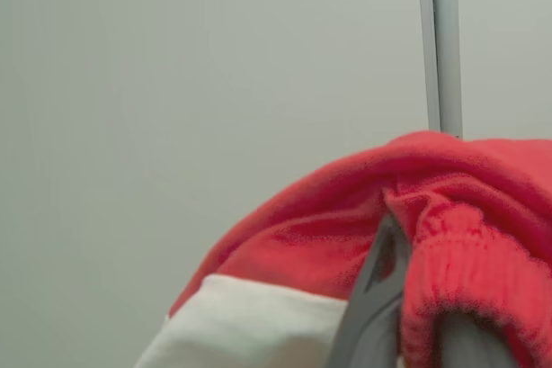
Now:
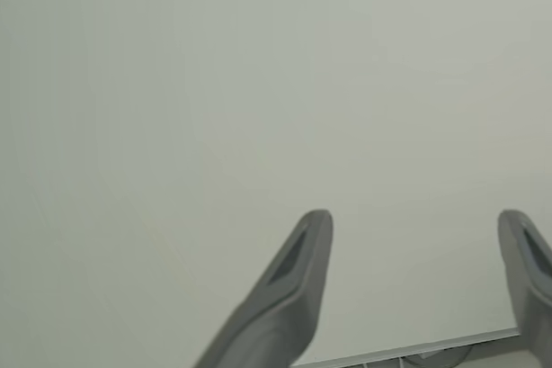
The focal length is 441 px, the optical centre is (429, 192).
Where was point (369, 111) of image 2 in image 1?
[172, 204]
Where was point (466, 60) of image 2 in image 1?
[269, 130]
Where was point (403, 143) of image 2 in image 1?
[221, 228]
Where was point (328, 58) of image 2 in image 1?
[106, 161]
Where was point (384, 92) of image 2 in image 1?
[184, 181]
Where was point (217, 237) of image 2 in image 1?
out of view
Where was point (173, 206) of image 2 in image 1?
out of view
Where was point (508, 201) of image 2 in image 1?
hidden
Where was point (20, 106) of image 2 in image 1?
out of view
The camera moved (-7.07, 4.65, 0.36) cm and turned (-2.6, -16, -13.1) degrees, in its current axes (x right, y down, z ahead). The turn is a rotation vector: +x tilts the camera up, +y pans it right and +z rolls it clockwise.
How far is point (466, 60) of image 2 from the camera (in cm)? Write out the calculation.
In image 1: (269, 130)
Lens distortion: small
With the camera's turn undone = (269, 130) rotated by (2.6, 16, 13.1) degrees = (416, 94)
Shift in x = 416 - 466 = -50 px
Pixels from centre = 416 - 429 = -13 px
Depth = (focal length * move right - pixels from centre * move ahead) / shift = (441 * (-7.07) - (-13) * 0.36) / (-50) = (-3117.87 - (-4.68)) / (-50) = -3113.19 / (-50) = 62.3 cm
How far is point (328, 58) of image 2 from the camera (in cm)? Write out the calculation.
In image 1: (106, 161)
Lens distortion: too large to triangulate
Depth ≈ 56.9 cm
